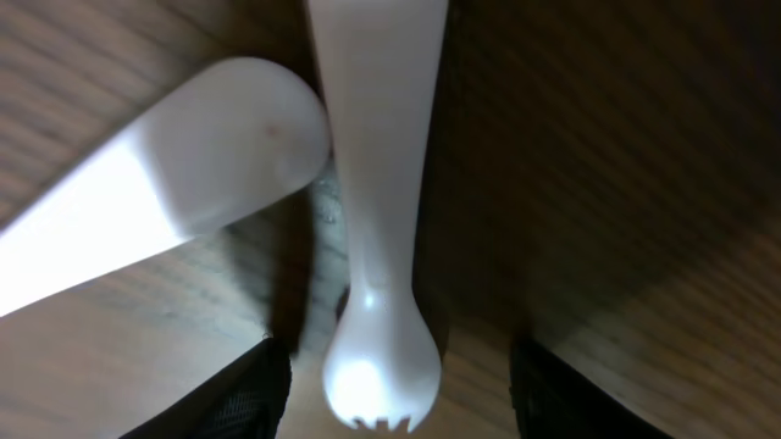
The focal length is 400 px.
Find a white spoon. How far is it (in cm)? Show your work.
Pixel: (223, 148)
Edge pixels: (120, 133), (179, 244)
Apparent size = sqrt((179 - 120)**2 + (244 - 133)**2) = 126 px
Actual size ~ 2.2 cm
Depth = focal length * actual size / apparent size = 400 * 2.2 / 126 = 7.0 cm
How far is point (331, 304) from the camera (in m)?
0.088
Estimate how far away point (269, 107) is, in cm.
6.3
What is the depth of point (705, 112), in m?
0.064
